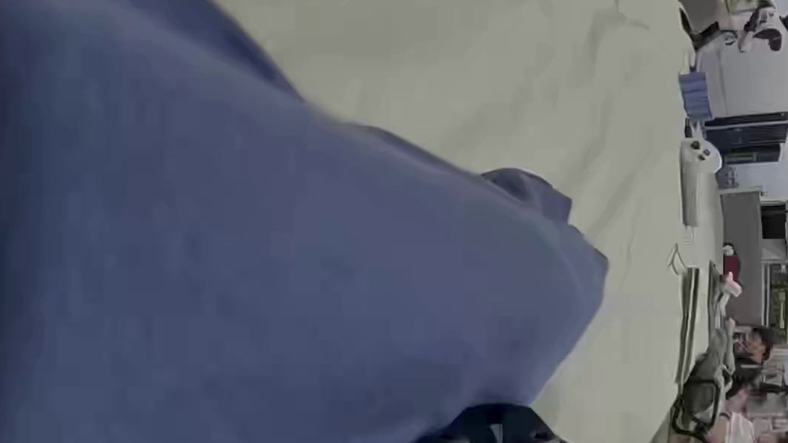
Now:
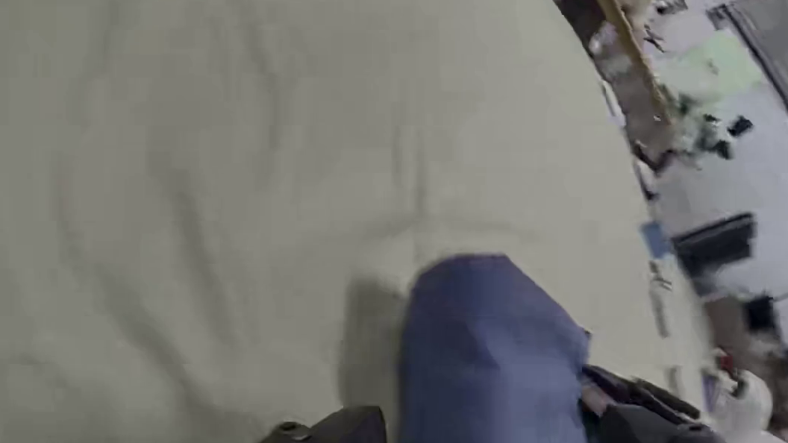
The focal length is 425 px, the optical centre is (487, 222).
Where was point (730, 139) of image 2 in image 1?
[782, 29]
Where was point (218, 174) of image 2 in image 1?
out of view
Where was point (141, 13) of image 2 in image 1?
out of view
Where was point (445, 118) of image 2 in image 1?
out of view
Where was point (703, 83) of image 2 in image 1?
out of view
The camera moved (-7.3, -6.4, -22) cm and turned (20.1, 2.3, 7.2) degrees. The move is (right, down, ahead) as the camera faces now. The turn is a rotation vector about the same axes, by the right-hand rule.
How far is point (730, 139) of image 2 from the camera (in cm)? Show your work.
In image 1: (782, 29)
Lens distortion: too large to triangulate
Depth ≈ 382.4 cm
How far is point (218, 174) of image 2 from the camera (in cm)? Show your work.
In image 1: out of view, so can't triangulate
Depth ≈ 13.1 cm
